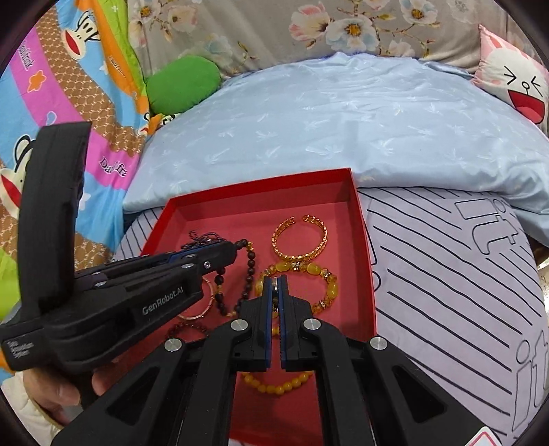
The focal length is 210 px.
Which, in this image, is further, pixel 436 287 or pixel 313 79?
pixel 313 79

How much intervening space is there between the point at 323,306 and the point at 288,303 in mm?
87

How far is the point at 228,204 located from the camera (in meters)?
0.266

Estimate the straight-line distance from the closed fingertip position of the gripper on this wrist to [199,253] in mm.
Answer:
59

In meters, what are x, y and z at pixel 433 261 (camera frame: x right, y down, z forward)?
(0.150, 0.029, 0.161)

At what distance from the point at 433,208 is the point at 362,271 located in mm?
129

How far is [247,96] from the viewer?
0.548 m

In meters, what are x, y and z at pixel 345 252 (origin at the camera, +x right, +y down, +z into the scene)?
(0.068, 0.021, 0.198)

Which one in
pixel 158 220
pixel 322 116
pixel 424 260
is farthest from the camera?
pixel 322 116

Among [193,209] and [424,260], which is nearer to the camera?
[424,260]

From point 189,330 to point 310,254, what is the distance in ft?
0.484

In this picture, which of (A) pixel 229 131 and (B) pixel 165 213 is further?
(A) pixel 229 131

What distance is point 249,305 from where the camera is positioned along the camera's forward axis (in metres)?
0.096

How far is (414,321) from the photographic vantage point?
0.448 ft

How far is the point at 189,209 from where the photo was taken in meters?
0.280

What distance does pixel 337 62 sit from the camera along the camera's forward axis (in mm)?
595

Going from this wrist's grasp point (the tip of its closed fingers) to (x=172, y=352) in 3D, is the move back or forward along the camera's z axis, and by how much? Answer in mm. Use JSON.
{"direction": "back", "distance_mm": 69}

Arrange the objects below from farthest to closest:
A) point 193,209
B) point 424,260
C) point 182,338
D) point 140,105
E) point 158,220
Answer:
1. point 140,105
2. point 193,209
3. point 158,220
4. point 182,338
5. point 424,260

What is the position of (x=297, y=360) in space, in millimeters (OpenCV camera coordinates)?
(8, 45, 64)

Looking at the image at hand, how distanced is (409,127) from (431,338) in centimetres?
29.3

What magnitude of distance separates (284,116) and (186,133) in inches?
10.83

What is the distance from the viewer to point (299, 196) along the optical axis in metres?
0.239

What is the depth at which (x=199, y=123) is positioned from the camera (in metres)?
0.498

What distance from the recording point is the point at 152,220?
13.41 inches

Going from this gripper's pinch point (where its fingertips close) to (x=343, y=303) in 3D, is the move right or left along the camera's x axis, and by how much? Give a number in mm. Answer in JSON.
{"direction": "right", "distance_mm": 57}

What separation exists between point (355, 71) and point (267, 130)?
0.477 meters

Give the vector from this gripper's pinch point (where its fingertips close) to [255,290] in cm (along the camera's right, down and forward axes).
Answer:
(-2.1, 2.1, 7.2)
